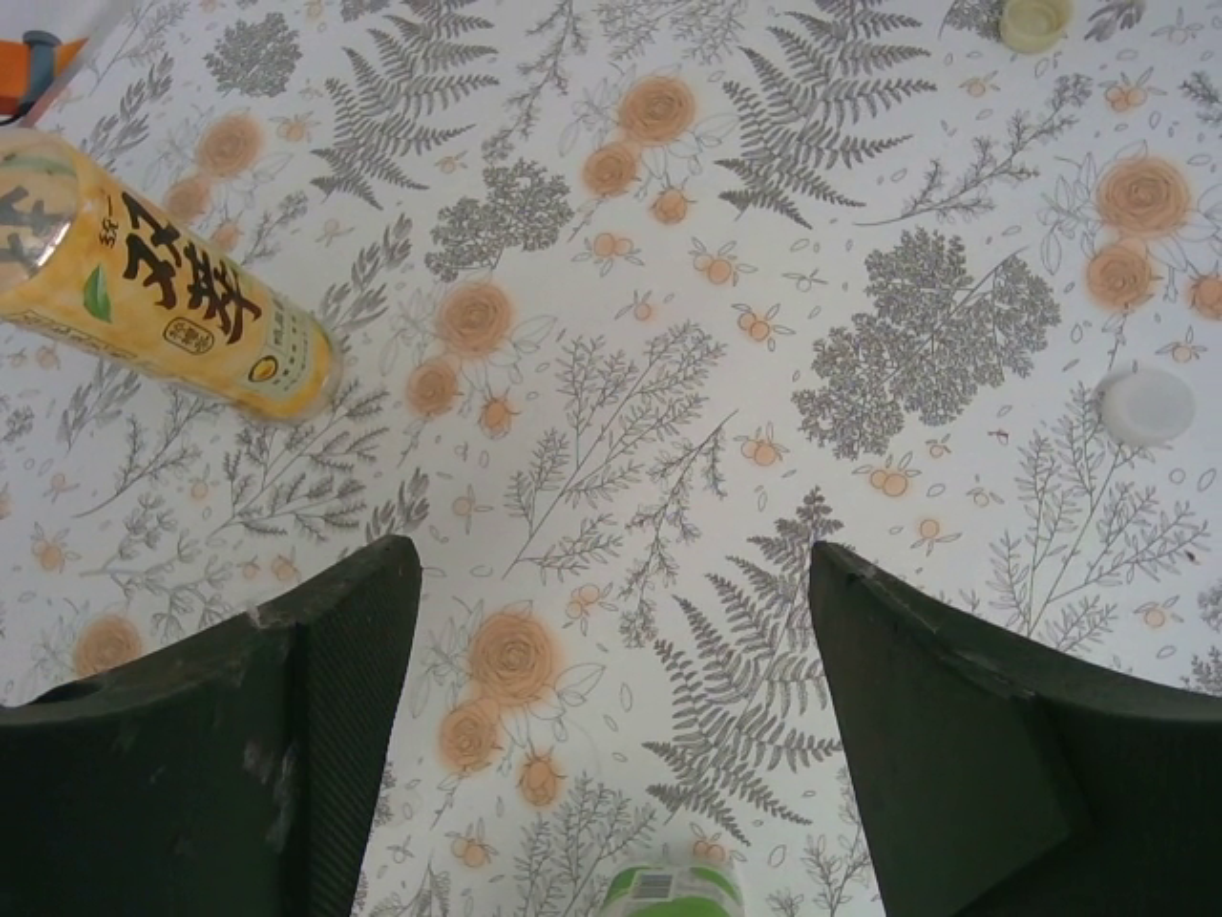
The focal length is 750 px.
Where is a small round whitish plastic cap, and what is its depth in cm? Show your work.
Pixel: (1148, 405)
Edge pixels: (1148, 369), (1148, 446)
Span in pixels = 446 - 369 = 77 px
Actual span ~ 3.3 cm
Depth = focal length * actual span / span in pixels = 750 * 3.3 / 77 = 32.1 cm
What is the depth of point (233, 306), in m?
0.31
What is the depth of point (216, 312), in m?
0.30
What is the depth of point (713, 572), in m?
0.35
